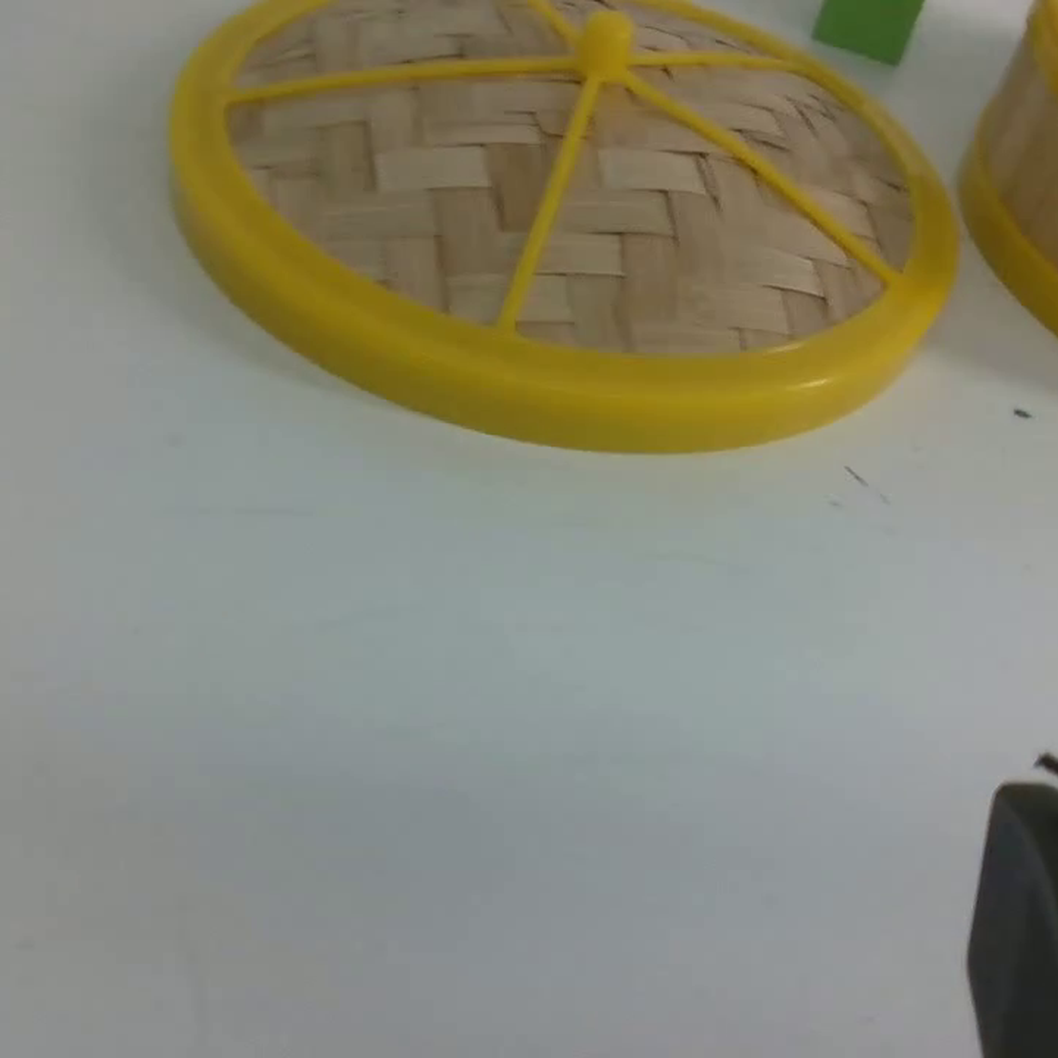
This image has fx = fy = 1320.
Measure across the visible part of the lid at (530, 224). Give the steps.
Actual span ≈ 20.8 cm
Edges: (187, 224), (949, 224)
Apparent span = 949 − 187 = 762 px
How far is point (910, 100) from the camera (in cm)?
47.1
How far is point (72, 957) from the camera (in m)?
0.201
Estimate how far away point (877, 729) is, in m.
0.264
